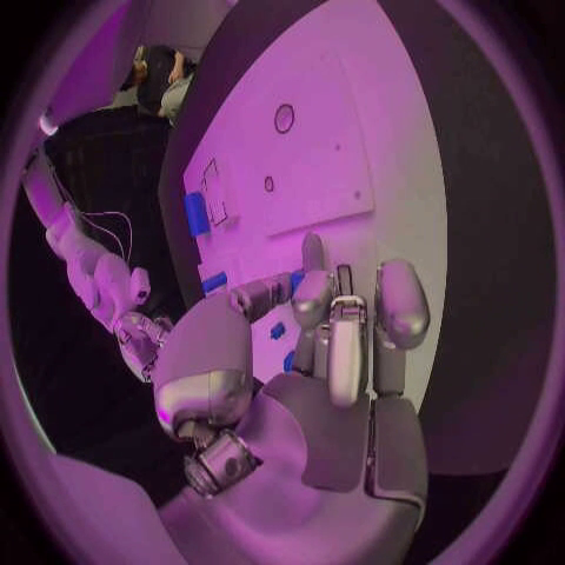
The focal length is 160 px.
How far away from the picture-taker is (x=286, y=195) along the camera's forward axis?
13.8 centimetres

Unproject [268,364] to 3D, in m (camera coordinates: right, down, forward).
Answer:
(-0.030, 0.117, 0.271)

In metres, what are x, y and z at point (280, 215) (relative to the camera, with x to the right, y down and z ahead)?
(-0.005, -0.051, 0.150)

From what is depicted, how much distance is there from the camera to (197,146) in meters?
0.225

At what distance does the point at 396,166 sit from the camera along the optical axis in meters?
0.080

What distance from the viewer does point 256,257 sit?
7.71 inches

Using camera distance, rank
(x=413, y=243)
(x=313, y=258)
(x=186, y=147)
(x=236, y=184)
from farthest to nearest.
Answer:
(x=186, y=147), (x=236, y=184), (x=313, y=258), (x=413, y=243)

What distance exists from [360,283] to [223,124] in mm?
228

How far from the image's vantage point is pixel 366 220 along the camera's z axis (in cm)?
10.4

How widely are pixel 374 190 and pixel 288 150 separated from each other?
0.077 meters

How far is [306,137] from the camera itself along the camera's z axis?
0.356 feet

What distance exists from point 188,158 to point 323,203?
30.8 centimetres

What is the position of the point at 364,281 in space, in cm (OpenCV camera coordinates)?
(6.2, 0.0, 11.7)

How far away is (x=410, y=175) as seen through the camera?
0.076 m

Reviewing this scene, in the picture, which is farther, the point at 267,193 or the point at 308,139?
the point at 267,193

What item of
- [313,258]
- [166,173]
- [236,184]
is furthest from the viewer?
[166,173]

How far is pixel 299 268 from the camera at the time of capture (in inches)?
6.10

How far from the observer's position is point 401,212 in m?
0.086

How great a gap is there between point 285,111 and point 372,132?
77mm

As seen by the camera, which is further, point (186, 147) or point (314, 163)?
point (186, 147)

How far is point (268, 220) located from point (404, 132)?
134 millimetres

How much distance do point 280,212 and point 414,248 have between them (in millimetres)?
116

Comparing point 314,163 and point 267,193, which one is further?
point 267,193
